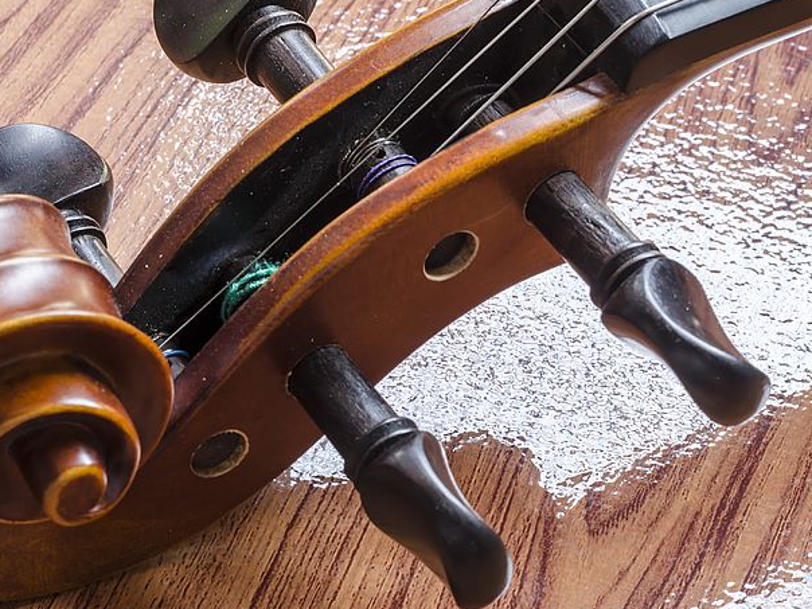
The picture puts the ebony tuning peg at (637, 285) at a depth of 28.3cm.
